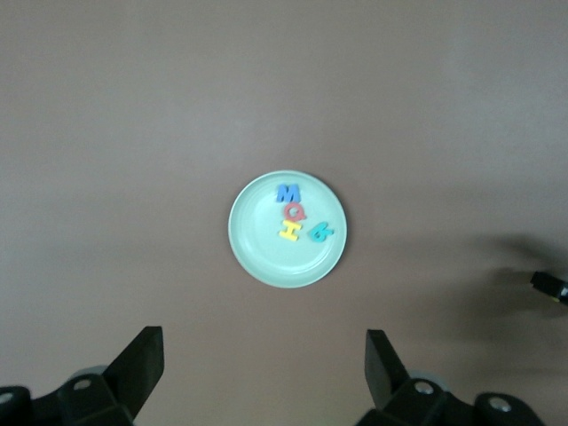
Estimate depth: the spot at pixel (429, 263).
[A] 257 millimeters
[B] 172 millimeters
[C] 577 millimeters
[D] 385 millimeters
C

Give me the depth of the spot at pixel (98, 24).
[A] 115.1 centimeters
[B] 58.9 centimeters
B

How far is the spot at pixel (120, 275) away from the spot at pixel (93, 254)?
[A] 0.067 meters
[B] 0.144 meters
A

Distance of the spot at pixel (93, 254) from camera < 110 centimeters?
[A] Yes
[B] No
A

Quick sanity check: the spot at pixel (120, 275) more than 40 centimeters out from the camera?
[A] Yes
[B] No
A

